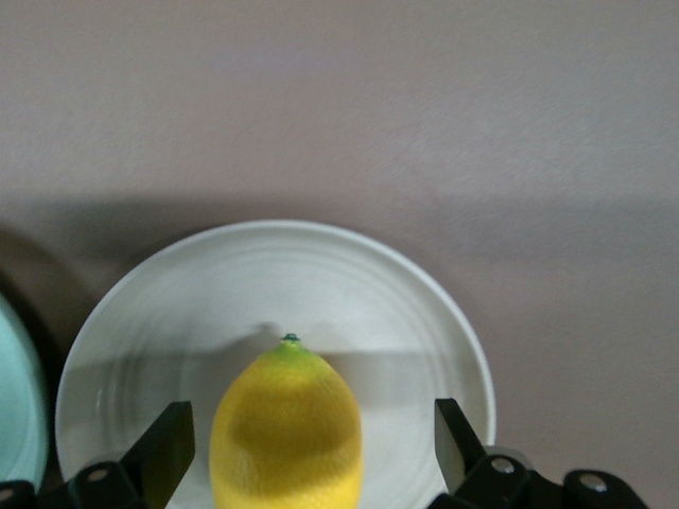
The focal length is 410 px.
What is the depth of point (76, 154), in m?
0.18
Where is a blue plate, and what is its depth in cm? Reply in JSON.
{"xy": [24, 435], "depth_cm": 18.4}
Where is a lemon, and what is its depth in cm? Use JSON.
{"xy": [286, 451], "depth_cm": 13.7}
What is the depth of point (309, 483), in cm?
13.6
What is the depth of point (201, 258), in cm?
17.4
